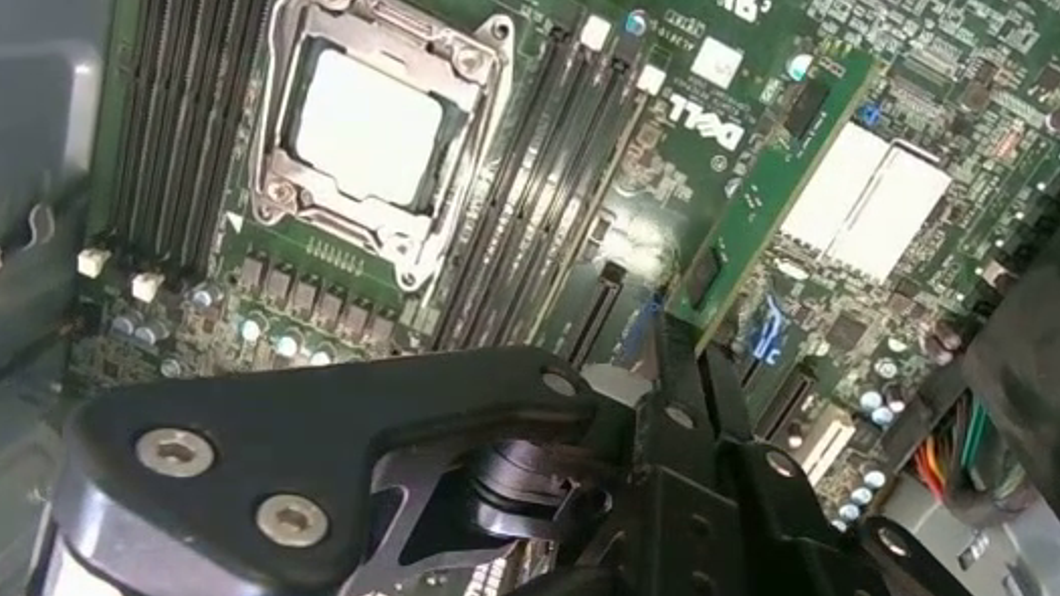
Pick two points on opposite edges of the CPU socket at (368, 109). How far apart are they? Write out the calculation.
Real size: about 8.2 cm
Opposite edges: (316, 225), (414, 8)
Size in pixels = sqrt((414 - 316)^2 + (225 - 8)^2) = 238 px
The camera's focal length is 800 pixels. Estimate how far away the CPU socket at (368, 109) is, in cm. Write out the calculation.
Depth = focal length * real size / size in pixels = 800 * 8.2 / 238 = 27.6 cm
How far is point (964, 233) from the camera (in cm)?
27.6
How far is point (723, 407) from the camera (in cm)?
14.5
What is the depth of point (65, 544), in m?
0.071
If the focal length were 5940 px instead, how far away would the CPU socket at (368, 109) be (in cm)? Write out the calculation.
Depth = focal length * real size / size in pixels = 5940 * 8.2 / 238 = 204.7 cm
